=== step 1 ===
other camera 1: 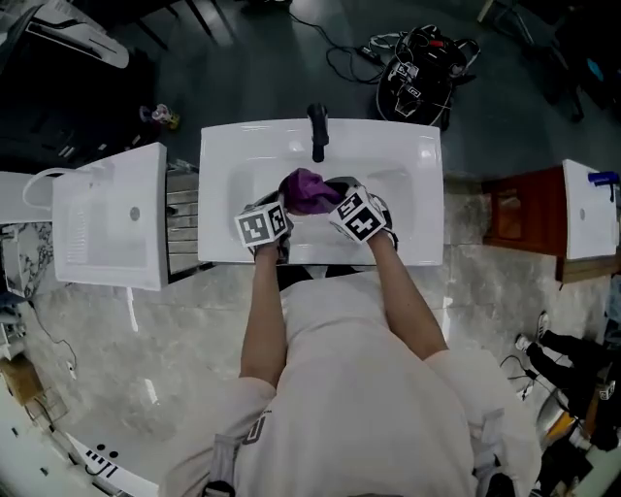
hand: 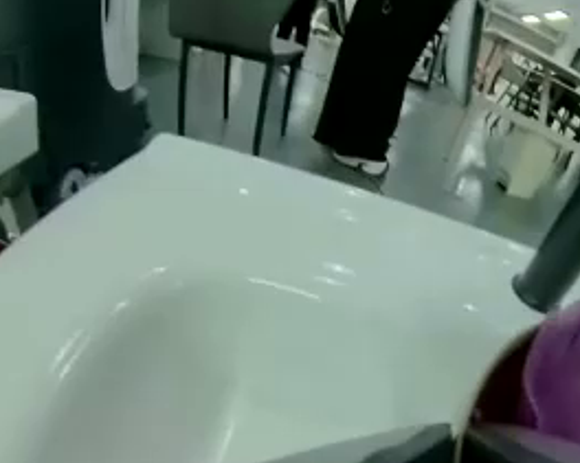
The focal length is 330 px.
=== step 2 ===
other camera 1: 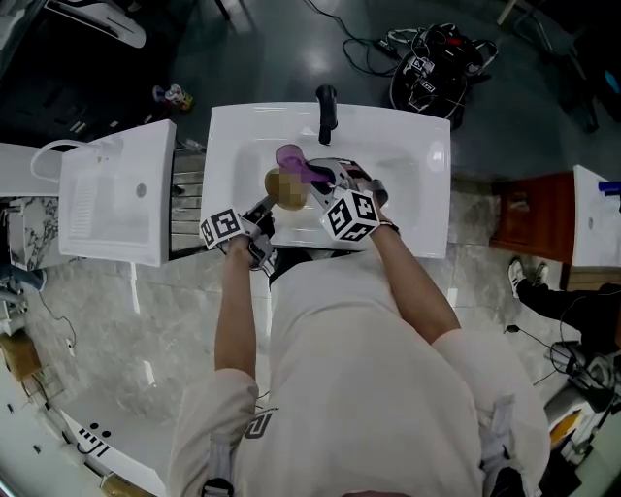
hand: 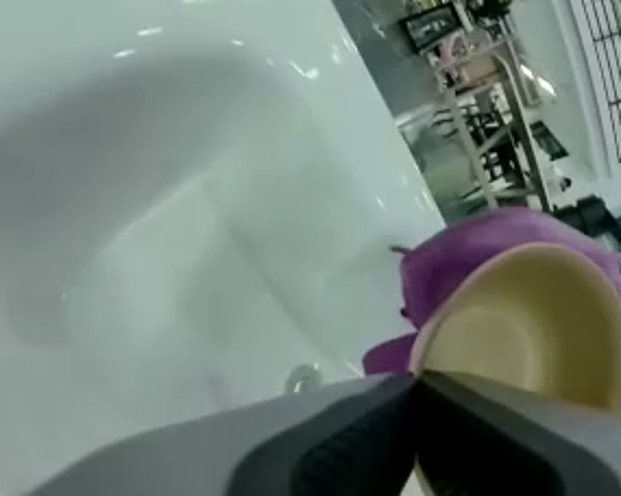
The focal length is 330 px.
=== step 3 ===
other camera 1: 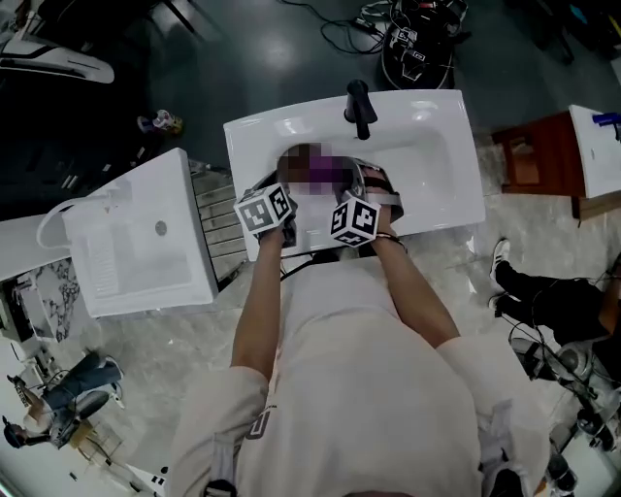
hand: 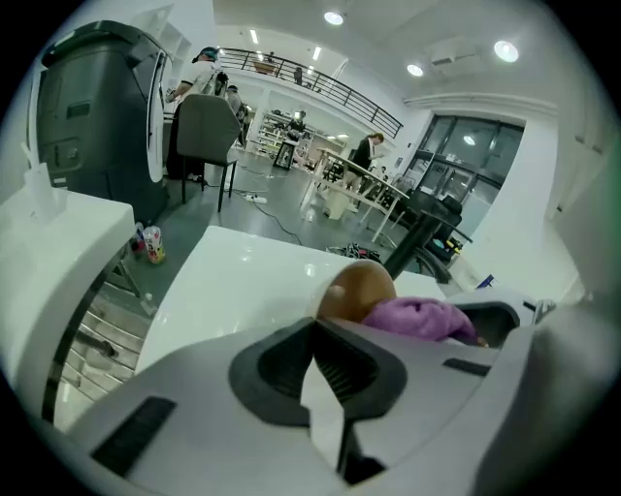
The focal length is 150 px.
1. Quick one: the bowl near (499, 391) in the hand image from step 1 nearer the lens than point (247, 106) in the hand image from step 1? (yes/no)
Yes
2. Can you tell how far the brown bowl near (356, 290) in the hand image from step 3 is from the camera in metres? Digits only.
0.143
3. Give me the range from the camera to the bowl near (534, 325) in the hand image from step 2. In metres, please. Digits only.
0.120
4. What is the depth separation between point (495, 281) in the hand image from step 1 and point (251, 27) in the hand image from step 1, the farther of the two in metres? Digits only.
0.801
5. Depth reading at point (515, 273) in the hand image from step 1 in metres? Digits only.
0.222
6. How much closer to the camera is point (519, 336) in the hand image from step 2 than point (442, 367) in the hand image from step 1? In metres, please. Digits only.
0.059
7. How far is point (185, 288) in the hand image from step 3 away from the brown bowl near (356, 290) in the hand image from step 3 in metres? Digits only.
0.193
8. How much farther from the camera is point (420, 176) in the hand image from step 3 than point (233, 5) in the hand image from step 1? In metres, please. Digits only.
3.032
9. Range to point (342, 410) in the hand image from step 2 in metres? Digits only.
0.086
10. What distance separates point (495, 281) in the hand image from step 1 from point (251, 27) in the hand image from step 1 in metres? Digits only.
1.079
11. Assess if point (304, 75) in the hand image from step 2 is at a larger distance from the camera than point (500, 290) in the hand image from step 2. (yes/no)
Yes
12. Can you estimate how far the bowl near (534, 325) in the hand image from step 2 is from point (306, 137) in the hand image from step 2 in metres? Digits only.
0.180
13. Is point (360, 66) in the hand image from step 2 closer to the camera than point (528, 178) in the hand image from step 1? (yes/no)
Yes
